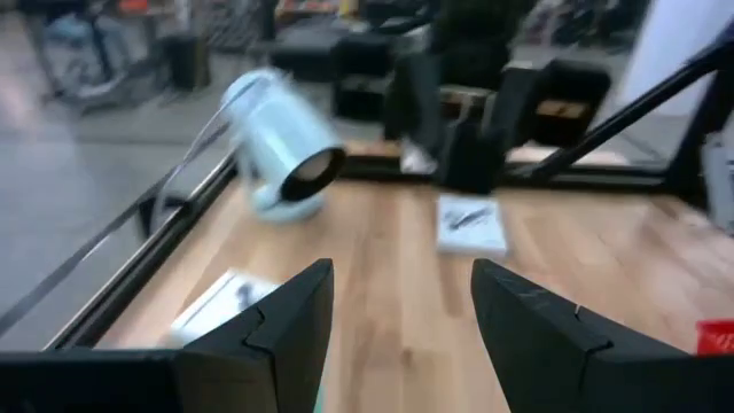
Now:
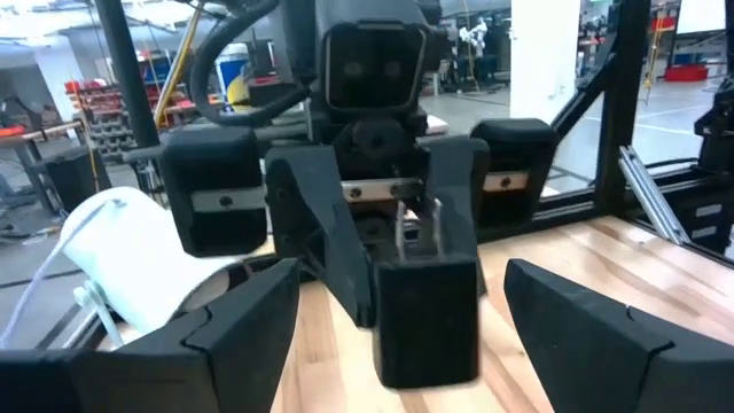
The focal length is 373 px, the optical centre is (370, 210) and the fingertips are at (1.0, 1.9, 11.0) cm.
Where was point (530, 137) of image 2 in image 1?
[587, 76]
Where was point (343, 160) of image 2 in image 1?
[445, 68]
